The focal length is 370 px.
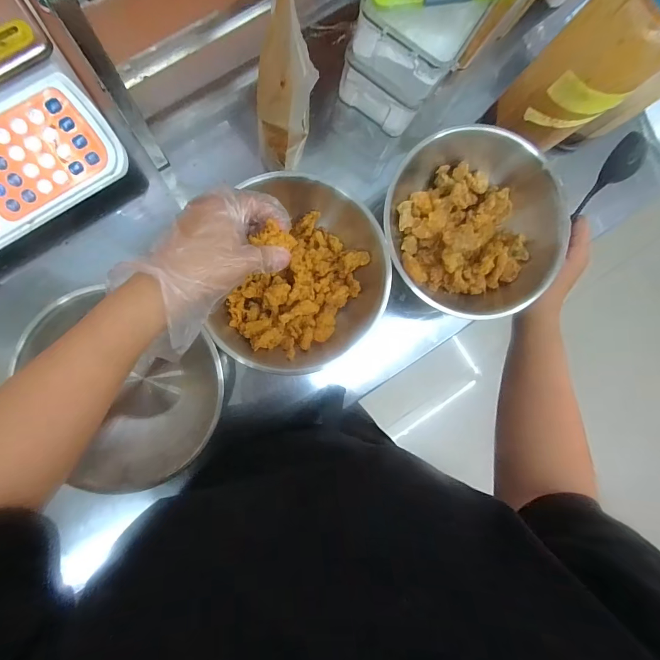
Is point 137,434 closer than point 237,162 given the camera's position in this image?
Yes

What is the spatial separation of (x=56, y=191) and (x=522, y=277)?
51.9 cm

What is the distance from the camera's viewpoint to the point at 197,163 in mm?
708

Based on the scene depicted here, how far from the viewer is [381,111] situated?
0.441 metres

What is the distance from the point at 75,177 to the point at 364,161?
1.205 ft

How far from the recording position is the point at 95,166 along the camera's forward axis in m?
0.365

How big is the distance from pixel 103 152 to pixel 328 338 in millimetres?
307

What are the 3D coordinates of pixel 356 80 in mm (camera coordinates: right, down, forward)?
(26, -280, 423)

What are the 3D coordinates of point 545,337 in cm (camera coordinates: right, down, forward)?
(23.7, 0.9, 44.3)

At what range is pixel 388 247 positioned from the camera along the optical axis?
1.248ft

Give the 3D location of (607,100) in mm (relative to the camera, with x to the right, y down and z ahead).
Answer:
(242, -203, 359)

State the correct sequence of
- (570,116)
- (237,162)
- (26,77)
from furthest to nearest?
(237,162), (570,116), (26,77)

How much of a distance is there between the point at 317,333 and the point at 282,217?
0.131 meters

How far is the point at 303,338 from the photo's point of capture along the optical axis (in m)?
0.403

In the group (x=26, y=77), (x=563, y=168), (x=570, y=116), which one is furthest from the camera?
(x=563, y=168)

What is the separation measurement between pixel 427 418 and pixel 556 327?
0.292 meters

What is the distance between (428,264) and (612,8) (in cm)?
24.5

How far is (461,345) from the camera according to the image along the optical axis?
2.083 ft

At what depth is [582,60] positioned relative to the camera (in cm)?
34.1

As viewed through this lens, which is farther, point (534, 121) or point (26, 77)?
point (534, 121)

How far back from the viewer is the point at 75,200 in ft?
1.221

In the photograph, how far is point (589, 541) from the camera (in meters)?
0.322

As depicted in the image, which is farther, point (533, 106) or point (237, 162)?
point (237, 162)
